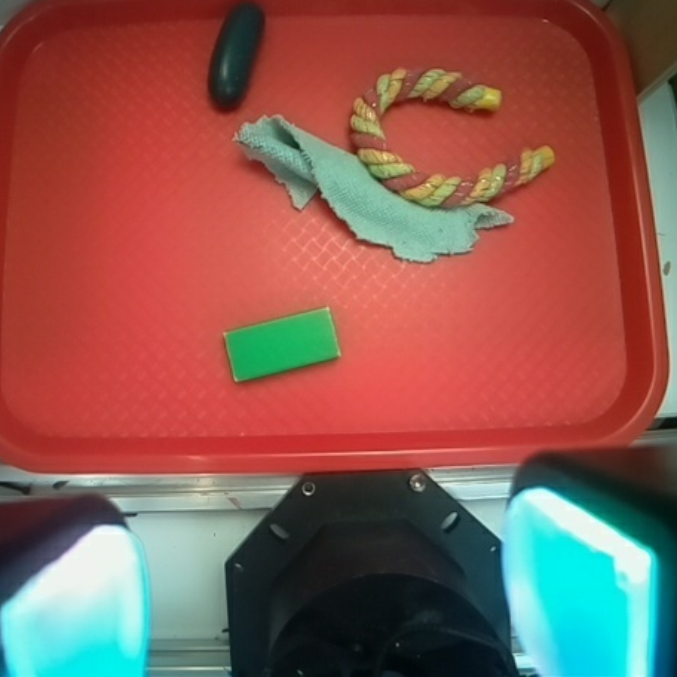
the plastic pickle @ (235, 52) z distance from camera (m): 0.270
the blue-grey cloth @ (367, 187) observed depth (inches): 10.4
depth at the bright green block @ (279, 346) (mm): 267
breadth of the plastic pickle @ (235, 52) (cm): 2.4
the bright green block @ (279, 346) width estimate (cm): 2.8
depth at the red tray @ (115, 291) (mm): 274
